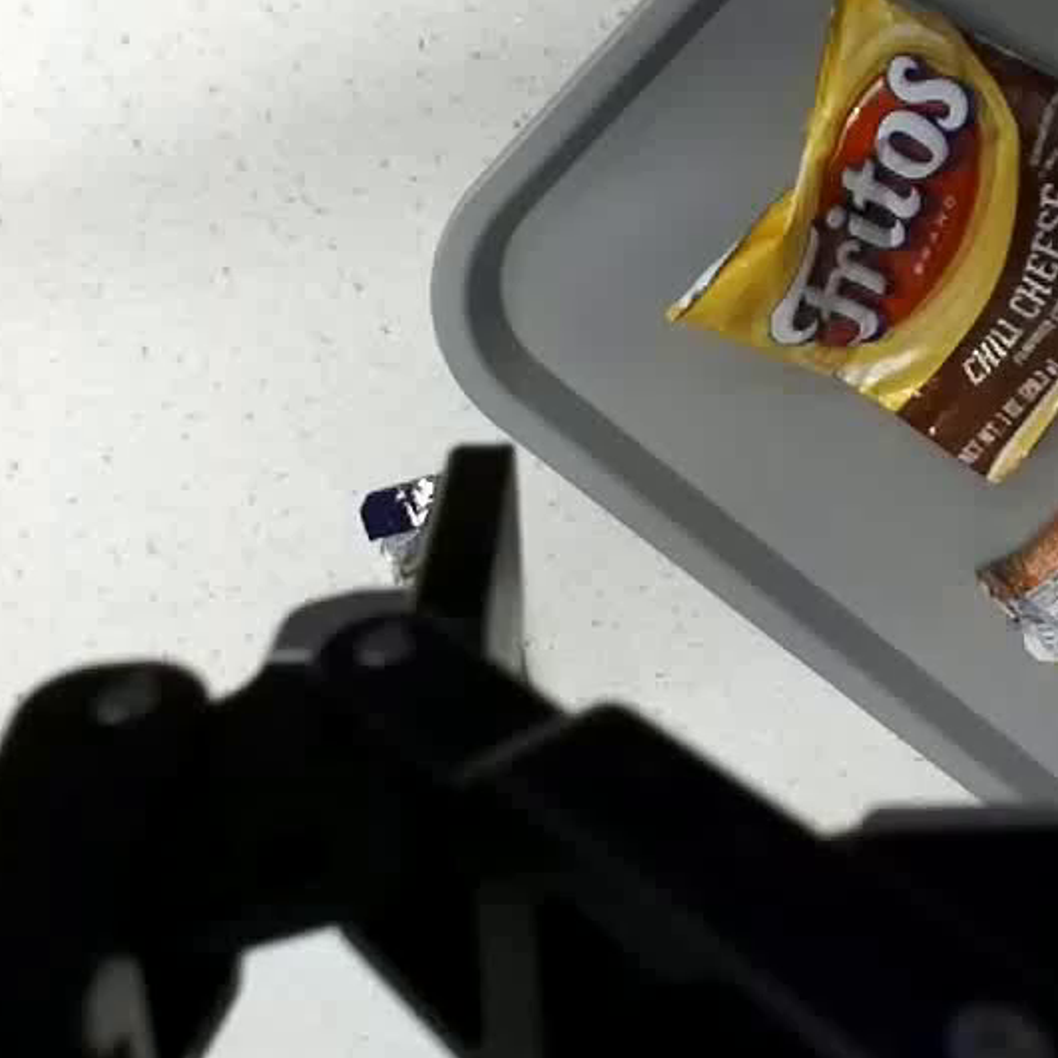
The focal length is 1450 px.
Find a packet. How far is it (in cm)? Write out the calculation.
Position in the image: (955, 254)
Opposite edges: (871, 397), (1037, 68)
Size in pixels = sqrt((1037 - 871)**2 + (397 - 68)**2) = 369 px
Physical size ~ 11.5 cm
Depth = focal length * physical size / size in pixels = 1450 * 11.5 / 369 = 45.2 cm
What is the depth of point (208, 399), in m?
0.477
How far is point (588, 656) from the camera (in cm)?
52.0
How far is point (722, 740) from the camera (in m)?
0.536
